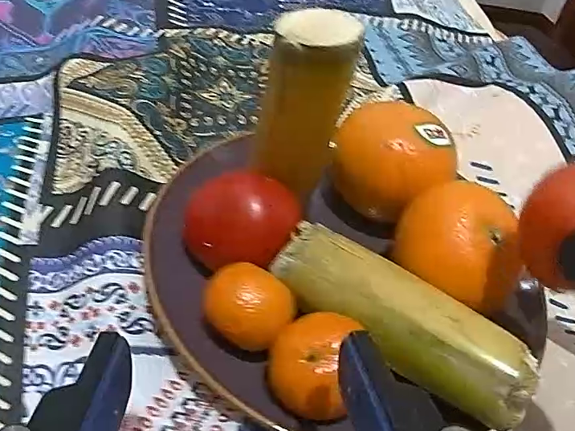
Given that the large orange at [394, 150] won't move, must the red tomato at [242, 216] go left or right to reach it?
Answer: right
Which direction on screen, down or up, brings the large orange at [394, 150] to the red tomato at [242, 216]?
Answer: down
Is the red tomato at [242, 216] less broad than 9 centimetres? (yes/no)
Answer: yes
